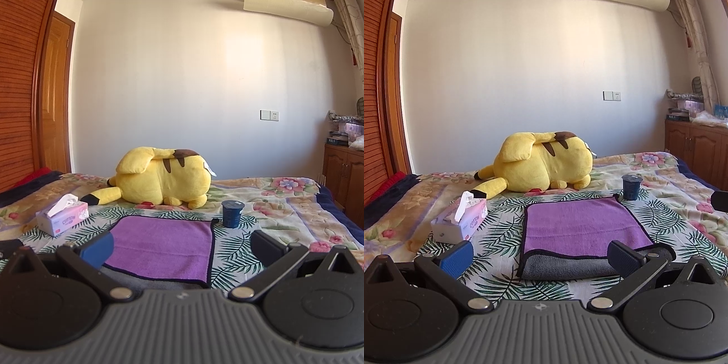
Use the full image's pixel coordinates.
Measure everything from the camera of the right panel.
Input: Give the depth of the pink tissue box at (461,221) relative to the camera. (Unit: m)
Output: 0.422 metres
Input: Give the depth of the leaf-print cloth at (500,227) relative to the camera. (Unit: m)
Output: 0.501 metres
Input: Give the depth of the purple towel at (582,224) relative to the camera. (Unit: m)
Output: 0.486 metres
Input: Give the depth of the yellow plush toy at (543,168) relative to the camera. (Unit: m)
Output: 0.756 metres
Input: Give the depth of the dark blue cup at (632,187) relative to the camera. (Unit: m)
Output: 0.593 metres
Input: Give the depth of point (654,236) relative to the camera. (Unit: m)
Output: 0.415 metres
